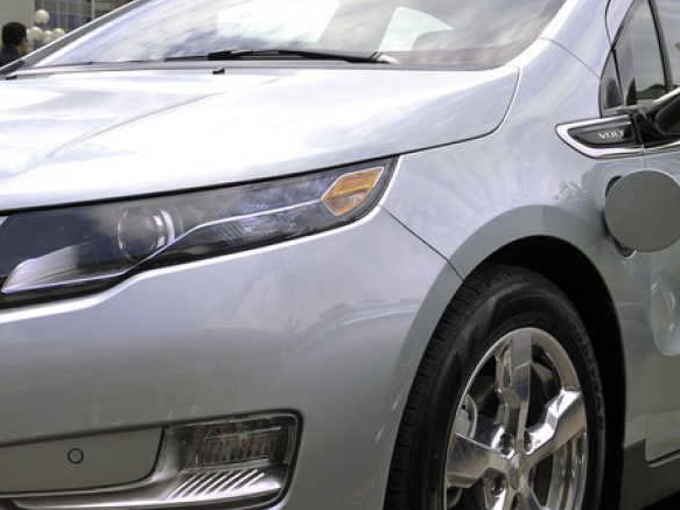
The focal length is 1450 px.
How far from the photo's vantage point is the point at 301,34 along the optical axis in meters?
3.36

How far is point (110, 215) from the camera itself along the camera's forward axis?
2.28 m

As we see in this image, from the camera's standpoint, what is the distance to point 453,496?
104 inches

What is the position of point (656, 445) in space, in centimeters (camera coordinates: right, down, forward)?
(68, 41, 315)

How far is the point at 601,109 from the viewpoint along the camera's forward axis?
306 cm

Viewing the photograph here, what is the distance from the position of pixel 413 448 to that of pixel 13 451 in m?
0.67

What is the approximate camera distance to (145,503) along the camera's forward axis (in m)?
2.24

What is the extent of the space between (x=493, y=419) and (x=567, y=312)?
275mm

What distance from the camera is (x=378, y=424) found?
2.37 metres

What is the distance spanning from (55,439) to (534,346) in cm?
100

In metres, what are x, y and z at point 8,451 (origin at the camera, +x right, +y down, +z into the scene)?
(-0.50, 0.30, 2.19)

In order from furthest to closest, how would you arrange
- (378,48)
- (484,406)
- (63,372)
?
(378,48), (484,406), (63,372)

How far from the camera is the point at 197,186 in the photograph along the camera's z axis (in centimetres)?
232

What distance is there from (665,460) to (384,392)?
1071 mm

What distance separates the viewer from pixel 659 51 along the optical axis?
3.37 meters

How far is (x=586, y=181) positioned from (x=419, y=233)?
0.58m

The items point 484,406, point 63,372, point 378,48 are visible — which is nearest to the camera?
point 63,372

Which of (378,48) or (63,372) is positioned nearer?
(63,372)

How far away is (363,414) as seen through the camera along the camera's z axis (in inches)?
92.4

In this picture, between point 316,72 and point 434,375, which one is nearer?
point 434,375

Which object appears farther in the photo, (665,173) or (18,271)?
(665,173)

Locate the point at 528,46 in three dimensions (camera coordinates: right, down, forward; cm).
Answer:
(39, -43, 302)

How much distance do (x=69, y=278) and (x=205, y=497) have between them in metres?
0.40
